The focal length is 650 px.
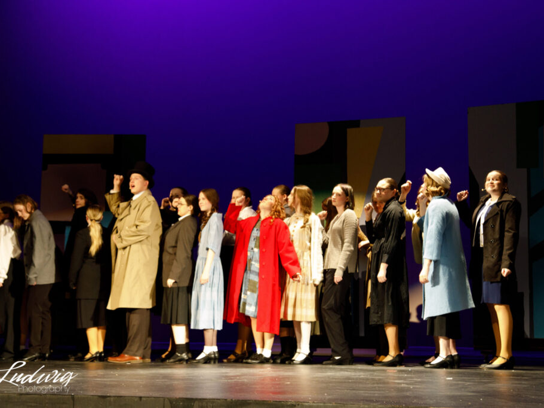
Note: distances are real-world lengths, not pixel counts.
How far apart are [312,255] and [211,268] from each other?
884 mm

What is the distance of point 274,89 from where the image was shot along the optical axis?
25.3ft

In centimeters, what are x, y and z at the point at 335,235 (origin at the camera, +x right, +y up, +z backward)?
(53, -27, -552)

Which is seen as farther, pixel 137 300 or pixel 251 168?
pixel 251 168

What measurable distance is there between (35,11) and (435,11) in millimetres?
4968

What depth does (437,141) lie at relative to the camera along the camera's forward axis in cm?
694

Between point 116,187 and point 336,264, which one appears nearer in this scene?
point 336,264

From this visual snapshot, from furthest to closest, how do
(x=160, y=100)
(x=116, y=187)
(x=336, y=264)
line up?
1. (x=160, y=100)
2. (x=116, y=187)
3. (x=336, y=264)

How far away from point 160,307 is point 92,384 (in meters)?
2.47

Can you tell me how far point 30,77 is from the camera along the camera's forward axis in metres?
8.28

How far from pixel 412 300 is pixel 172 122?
355 centimetres

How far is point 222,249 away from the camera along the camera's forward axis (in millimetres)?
6197

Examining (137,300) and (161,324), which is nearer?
(137,300)

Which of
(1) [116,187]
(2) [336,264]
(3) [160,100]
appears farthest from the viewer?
(3) [160,100]

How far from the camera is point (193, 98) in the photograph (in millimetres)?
7984

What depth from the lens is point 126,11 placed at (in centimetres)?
816

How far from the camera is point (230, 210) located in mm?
6144

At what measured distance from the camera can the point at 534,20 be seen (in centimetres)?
668

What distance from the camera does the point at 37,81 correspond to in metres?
8.27

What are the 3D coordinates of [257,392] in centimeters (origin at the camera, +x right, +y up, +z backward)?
(-8, -97, -335)

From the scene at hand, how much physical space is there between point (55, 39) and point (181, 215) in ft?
12.4

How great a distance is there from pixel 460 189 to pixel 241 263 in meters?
2.52

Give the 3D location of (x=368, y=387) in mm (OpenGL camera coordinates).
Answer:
(529, -1006, -3582)
